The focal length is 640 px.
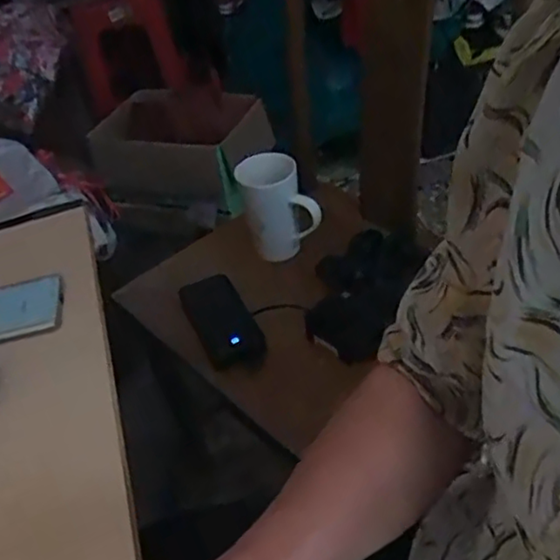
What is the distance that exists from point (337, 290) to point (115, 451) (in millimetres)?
400

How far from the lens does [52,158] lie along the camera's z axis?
1.29 meters

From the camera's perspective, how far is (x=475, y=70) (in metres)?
2.08

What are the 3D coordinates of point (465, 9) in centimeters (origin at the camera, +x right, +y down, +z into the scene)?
(61.0, -89.1, 207.8)

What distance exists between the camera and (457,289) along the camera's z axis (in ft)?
1.17

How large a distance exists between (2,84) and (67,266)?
2.772ft

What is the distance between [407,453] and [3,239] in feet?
1.91

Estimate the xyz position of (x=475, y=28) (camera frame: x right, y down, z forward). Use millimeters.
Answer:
(646, -829, 2081)

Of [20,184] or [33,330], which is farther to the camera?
[20,184]

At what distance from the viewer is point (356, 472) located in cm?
34.2

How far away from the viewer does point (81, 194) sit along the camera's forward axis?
1178mm

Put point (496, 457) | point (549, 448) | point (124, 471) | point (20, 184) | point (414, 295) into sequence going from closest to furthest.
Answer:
point (549, 448), point (496, 457), point (414, 295), point (124, 471), point (20, 184)

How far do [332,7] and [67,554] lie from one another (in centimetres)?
172.0

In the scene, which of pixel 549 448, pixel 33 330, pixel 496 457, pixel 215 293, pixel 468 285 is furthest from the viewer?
pixel 215 293

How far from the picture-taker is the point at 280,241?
962 mm

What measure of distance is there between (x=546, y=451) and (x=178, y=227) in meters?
1.56

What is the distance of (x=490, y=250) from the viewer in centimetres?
33.6

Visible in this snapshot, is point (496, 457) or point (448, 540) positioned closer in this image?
point (496, 457)

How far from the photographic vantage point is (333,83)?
1.75m

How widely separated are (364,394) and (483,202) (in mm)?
139

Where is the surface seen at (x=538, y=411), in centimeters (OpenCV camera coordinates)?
(11.5, 5.9, 28.1)

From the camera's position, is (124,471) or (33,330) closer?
(124,471)

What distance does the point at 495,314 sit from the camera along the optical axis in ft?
0.98
